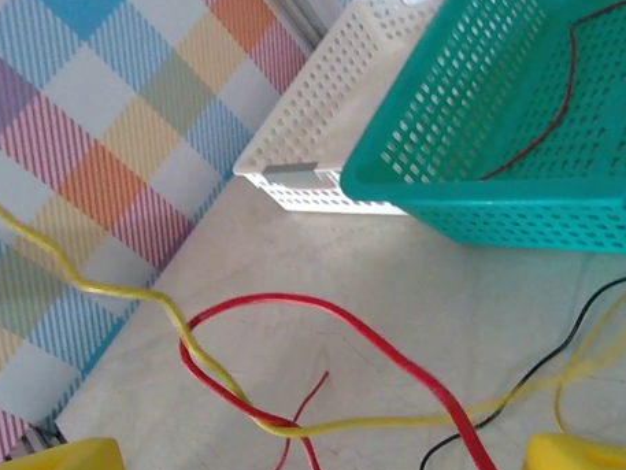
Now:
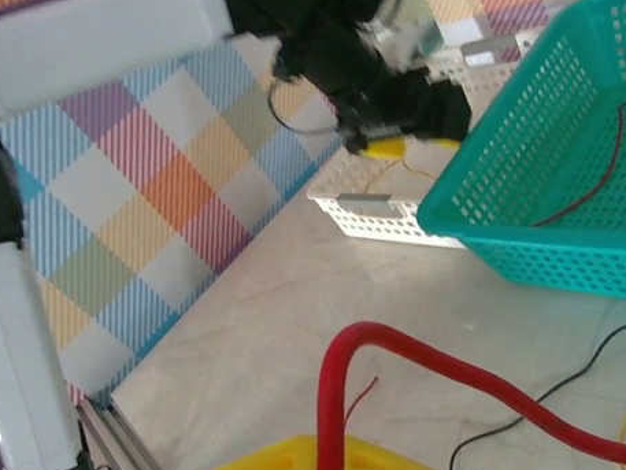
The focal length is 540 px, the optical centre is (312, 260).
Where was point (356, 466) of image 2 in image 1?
on the gripper
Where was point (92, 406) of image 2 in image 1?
[39, 434]
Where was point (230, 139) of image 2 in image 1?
[154, 120]
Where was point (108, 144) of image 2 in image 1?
[10, 142]
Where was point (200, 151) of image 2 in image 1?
[121, 138]
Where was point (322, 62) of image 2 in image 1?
moved
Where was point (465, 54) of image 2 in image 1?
out of view
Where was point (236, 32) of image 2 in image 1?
moved
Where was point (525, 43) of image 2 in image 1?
out of view
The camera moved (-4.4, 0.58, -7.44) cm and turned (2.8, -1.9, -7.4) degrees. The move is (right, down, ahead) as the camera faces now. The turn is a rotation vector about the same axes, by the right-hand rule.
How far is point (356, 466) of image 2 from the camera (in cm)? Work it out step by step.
Match in image 1: it moves with the camera, so can't triangulate
Estimated depth ≈ 8.0 cm
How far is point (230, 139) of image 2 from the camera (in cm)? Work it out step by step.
Match in image 1: (154, 120)
Lens distortion: small
Corrected for the turn = (154, 120) rotated by (-2.8, 1.9, 7.4) degrees = (192, 131)
Disparity in x = 192 - 230 = -38 px
Pixels from centre = 192 - 312 = -120 px
Depth = (focal length · move right - pixels from centre · move ahead) / disparity = (540 · (-4.4) - (-120) · (-7.44)) / (-38) = (-2376 - 892.8) / (-38) = -3268.8 / (-38) = 86.0 cm
